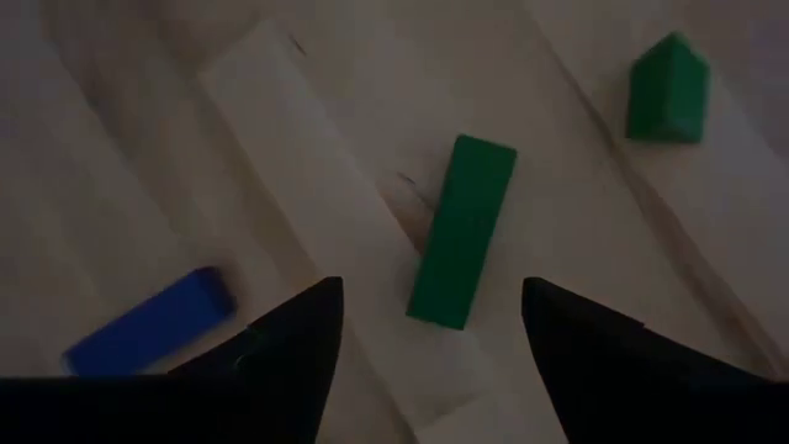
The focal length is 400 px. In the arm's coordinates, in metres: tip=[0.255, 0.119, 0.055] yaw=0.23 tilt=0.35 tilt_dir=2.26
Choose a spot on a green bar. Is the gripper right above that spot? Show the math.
Green bar: at (460, 231)
Spot straight below the gripper: (444, 265)
Gap right in the image ≈ 0.005 m
Gap up in the image ≈ 0.014 m
Image right, in the arm's axes = (cos(yaw), sin(yaw)) = (cos(0.23), sin(0.23)) = (0.974, 0.228)
Image up, in the arm's axes = (-sin(yaw), cos(yaw)) = (-0.228, 0.974)
Move = gap right * image right + gap up * image up = 0.005 * (0.974, 0.228) + 0.014 * (-0.228, 0.974) = (0.002, 0.015) m
Target = tip + move = (0.255, 0.119) + (0.002, 0.015) = (0.257, 0.134) m
Distance to move = sqrt(0.002^2 + 0.015^2) = 0.015 m
Lined up (within 0.02 m)? 0.015 < 0.02, so yes
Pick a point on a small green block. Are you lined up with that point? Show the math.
Small green block: at (667, 85)
Spot straight below the gripper: (444, 265)
Gap right in the image ≈ 0.081 m
Gap up in the image ≈ 0.068 m
Image right, in the arm's axes = (cos(yaw), sin(yaw)) = (cos(0.23), sin(0.23)) = (0.974, 0.228)
Image up, in the arm's axes = (-sin(yaw), cos(yaw)) = (-0.228, 0.974)
Move = gap right * image right + gap up * image up = 0.081 * (0.974, 0.228) + 0.068 * (-0.228, 0.974) = (0.063, 0.085) m
Target = tip + move = (0.255, 0.119) + (0.063, 0.085) = (0.318, 0.204) m
Distance to move = sqrt(0.063^2 + 0.085^2) = 0.106 m
Lined up (within 0.02 m)? 0.106 >= 0.02, so no
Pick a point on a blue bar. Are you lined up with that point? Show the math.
Blue bar: at (152, 322)
Spot straight below the gripper: (444, 265)
Gap right in the image ≈ -0.128 m
Gap up in the image ≈ -0.029 m
Image right, in the arm's axes = (cos(yaw), sin(yaw)) = (cos(0.23), sin(0.23)) = (0.974, 0.228)
Image up, in the arm's axes = (-sin(yaw), cos(yaw)) = (-0.228, 0.974)
Move = gap right * image right + gap up * image up = -0.128 * (0.974, 0.228) + (-0.029) * (-0.228, 0.974) = (-0.118, -0.057) m
Target = tip + move = (0.255, 0.119) + (-0.118, -0.057) = (0.137, 0.062) m
Distance to move = sqrt((-0.118)^2 + (-0.057)^2) = 0.131 m
Lined up (within 0.02 m)? 0.131 >= 0.02, so no
